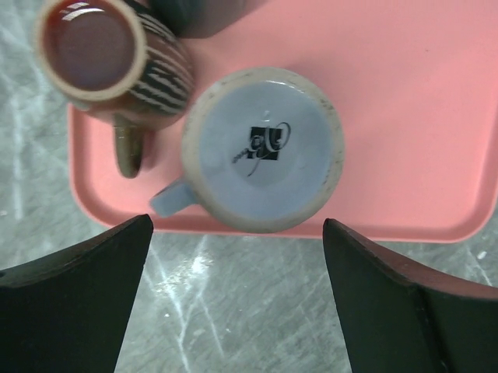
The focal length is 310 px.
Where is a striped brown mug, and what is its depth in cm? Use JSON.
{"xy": [118, 64], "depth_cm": 11.7}
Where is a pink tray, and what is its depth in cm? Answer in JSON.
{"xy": [407, 69], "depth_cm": 21.5}
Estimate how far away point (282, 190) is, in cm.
12.6
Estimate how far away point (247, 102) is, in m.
0.12
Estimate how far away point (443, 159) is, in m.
0.23
